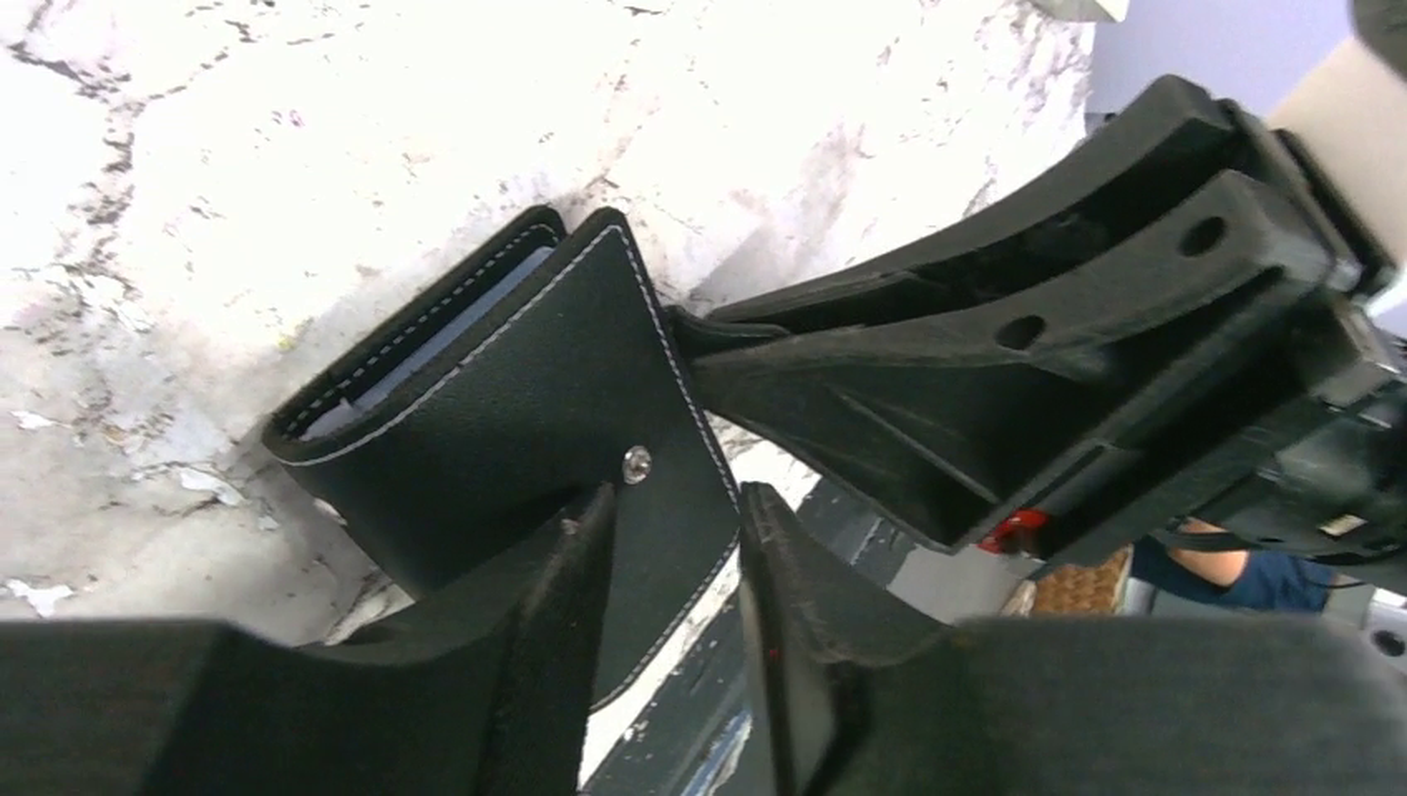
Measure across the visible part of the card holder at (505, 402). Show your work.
Real size ≈ 7.2 cm
Opposite edges: (404, 586), (679, 361)
Apparent size = √((679 − 404)² + (586 − 361)²) = 355 px
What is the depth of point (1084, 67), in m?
0.505
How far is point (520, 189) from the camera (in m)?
0.148
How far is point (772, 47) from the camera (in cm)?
20.6
